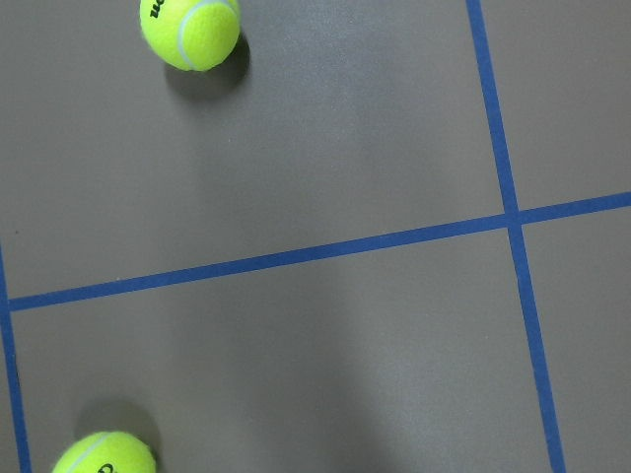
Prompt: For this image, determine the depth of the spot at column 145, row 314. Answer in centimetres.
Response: ~35.7cm.

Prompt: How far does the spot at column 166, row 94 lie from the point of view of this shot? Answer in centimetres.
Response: ~35.9cm.

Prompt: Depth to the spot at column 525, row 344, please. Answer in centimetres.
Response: ~33.1cm.

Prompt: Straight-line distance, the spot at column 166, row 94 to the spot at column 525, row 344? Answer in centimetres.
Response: ~33.3cm.

